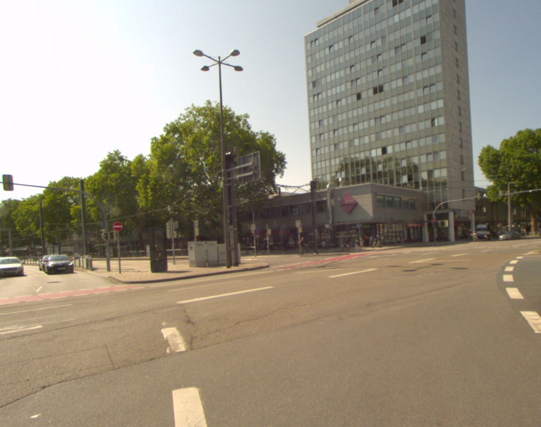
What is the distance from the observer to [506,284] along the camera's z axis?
1038 cm

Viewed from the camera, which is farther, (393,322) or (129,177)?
(129,177)

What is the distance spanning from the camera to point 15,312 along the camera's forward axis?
11.4m

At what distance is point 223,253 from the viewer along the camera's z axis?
86.3ft

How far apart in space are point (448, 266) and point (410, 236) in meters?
46.1

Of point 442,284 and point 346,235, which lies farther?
point 346,235

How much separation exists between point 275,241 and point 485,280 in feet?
174

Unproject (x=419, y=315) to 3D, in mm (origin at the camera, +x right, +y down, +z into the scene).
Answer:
(3038, 2050, 7199)

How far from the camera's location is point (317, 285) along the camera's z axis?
1214 centimetres

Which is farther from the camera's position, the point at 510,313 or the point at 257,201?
the point at 257,201

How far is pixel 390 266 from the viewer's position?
1733cm

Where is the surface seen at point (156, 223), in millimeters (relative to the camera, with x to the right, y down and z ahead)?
(-21693, 2158, 75470)

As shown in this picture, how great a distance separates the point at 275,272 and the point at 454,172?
49.7 m

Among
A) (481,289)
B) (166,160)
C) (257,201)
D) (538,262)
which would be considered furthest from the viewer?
(257,201)

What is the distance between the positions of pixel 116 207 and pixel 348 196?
4158 cm

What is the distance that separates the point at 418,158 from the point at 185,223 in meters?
41.0

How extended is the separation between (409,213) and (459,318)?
53626 millimetres

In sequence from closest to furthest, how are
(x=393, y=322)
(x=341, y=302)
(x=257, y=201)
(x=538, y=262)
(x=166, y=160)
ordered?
1. (x=393, y=322)
2. (x=341, y=302)
3. (x=538, y=262)
4. (x=166, y=160)
5. (x=257, y=201)

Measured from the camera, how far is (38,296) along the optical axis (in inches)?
606

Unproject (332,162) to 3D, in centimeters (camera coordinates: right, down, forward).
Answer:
(1286, -1003, 7525)

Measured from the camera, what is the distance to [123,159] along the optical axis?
244 feet

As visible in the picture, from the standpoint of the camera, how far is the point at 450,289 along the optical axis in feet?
33.0

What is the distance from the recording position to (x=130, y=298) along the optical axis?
42.2 feet
